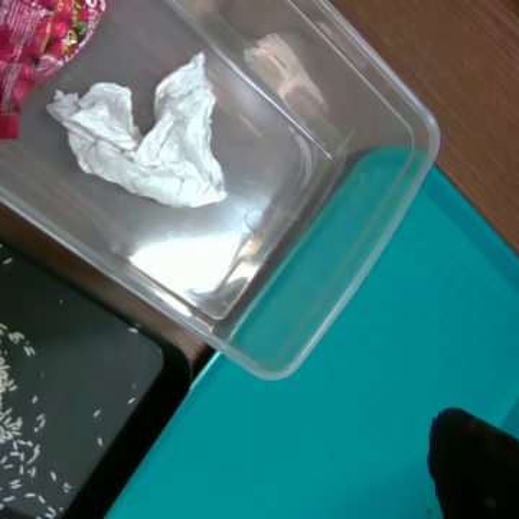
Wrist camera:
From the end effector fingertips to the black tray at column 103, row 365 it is 248 millimeters.
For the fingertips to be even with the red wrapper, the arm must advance 240 millimeters.
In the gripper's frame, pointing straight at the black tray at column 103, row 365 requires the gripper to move down.
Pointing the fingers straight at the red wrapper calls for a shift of 100 millimeters left and 75 millimeters up.
